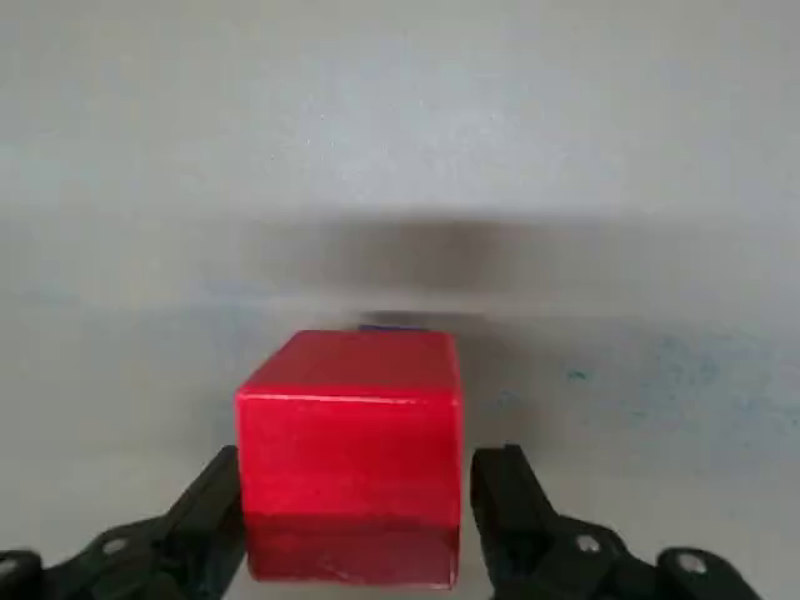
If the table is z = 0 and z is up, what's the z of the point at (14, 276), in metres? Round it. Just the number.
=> 0.00
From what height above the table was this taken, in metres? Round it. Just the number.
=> 0.20
